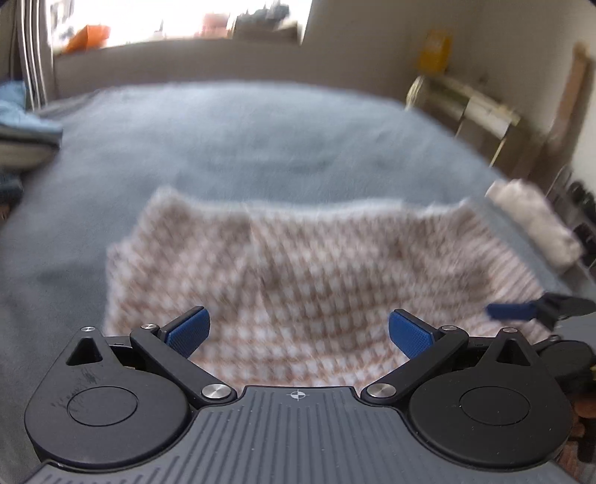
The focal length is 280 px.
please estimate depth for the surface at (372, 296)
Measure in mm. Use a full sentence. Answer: Seen from the camera, the surface at (372, 296) lies at a depth of 200 mm.
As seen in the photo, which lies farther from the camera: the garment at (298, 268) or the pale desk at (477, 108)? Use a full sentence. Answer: Of the garment at (298, 268) and the pale desk at (477, 108), the one sitting further away is the pale desk.
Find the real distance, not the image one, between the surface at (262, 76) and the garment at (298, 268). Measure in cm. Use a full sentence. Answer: The surface at (262, 76) and the garment at (298, 268) sit about 144.6 cm from each other.
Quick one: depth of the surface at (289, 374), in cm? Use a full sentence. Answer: The surface at (289, 374) sits 15.5 cm from the camera.
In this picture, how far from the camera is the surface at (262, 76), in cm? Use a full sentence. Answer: The camera sees the surface at (262, 76) at a depth of 130.2 cm.
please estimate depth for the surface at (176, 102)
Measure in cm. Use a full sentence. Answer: The surface at (176, 102) lies at roughly 56.0 cm from the camera.
